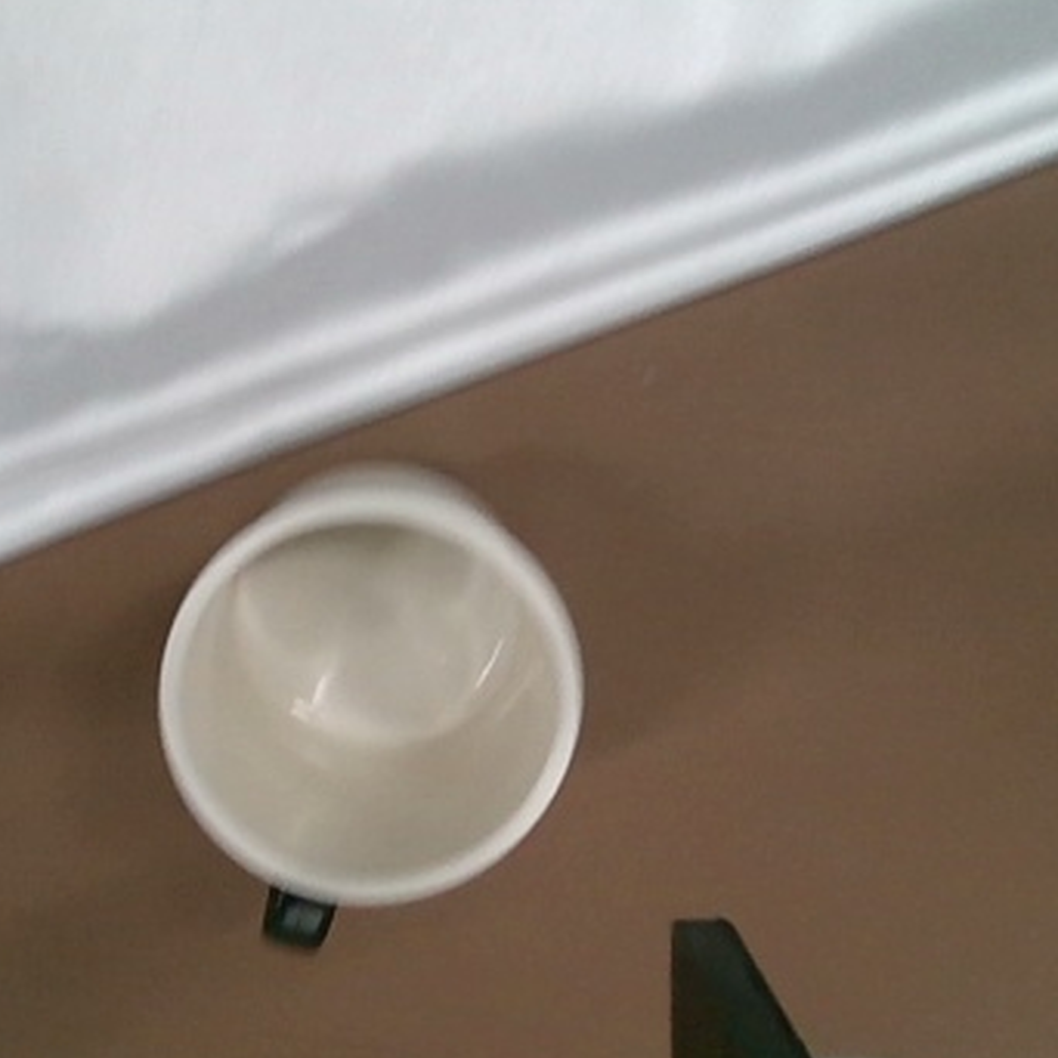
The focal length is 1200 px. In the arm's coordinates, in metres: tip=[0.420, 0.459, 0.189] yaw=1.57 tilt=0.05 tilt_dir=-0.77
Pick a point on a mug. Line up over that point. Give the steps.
Mug: at (372, 685)
Spot straight below the gripper: (380, 624)
Gap right in the picture ≈ -0.003 m
Gap up in the picture ≈ -0.017 m
Picture right, in the arm's axes = (cos(yaw), sin(yaw)) = (cos(1.57), sin(1.57)) = (0.001, 1.000)
Picture up, in the arm's axes = (-sin(yaw), cos(yaw)) = (-1.000, 0.001)
Move = gap right · picture right + gap up · picture up = -0.003 · (0.001, 1.000) + (-0.017) · (-1.000, 0.001) = (0.017, -0.003) m
New position = tip + move = (0.420, 0.459) + (0.017, -0.003) = (0.437, 0.456) m
Length of the move = √(0.017² + (-0.003)²) = 0.017 m
Lined up already (within 0.02 m)? 0.017 < 0.02, so yes
